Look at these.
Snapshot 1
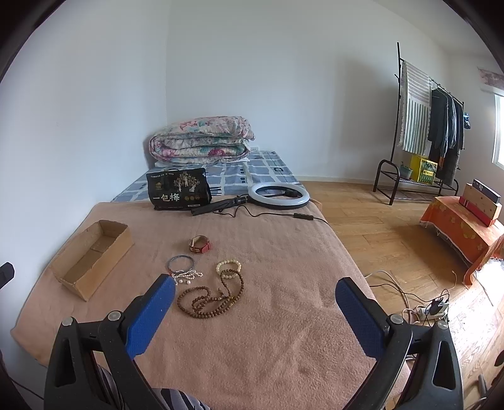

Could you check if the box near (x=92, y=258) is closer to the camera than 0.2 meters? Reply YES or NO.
NO
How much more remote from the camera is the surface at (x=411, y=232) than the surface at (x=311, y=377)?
approx. 0.91 meters
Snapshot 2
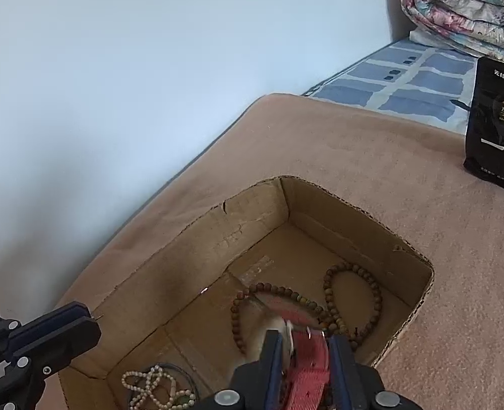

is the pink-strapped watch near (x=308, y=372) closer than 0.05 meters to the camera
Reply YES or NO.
NO
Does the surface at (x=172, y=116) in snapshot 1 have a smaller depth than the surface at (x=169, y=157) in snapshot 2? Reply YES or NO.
NO
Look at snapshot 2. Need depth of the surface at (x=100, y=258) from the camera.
approx. 0.36 meters
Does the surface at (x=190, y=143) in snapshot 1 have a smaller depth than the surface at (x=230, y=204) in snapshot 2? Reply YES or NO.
NO
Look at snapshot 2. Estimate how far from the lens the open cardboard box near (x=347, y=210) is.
approx. 0.23 meters
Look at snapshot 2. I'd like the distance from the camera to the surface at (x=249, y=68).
approx. 0.49 meters
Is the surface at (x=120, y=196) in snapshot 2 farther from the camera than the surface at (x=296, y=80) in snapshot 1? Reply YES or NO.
NO
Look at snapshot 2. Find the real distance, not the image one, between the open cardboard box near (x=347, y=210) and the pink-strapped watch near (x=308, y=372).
approx. 0.14 meters
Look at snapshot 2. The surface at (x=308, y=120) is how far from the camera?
approx. 0.46 meters
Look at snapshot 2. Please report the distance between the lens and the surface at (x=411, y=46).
approx. 0.78 meters
